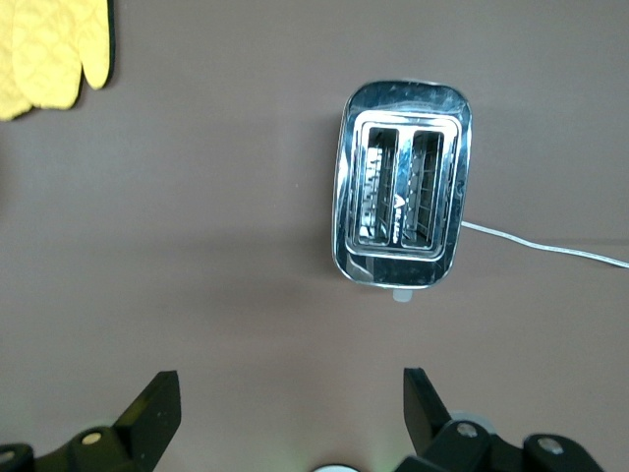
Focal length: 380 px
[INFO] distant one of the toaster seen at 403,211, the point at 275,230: point at 275,230
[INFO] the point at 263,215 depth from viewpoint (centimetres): 65.7
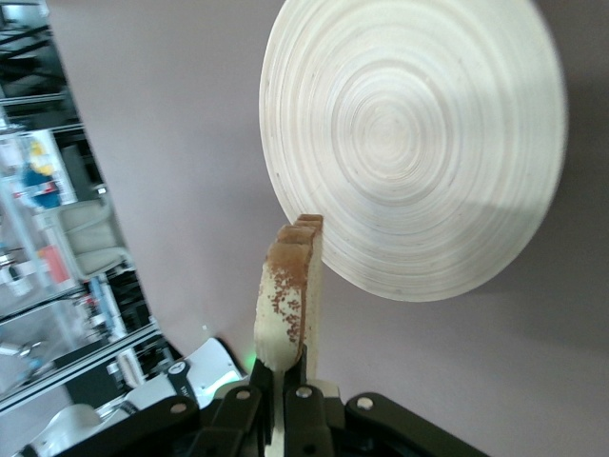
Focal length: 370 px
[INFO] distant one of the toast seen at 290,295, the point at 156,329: point at 156,329
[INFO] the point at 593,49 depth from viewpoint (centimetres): 22.4
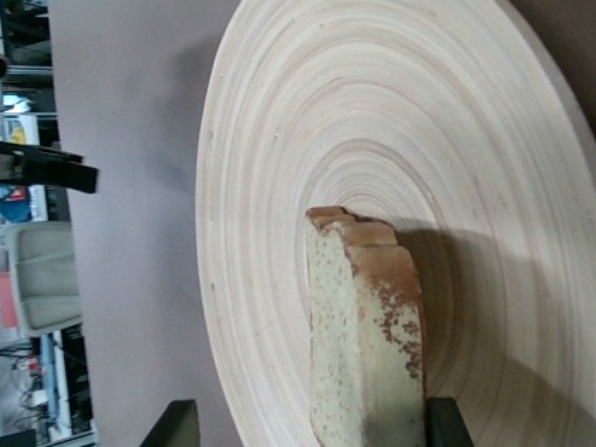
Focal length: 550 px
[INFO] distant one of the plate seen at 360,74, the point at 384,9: plate seen at 360,74
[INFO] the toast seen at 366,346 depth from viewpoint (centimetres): 15.1
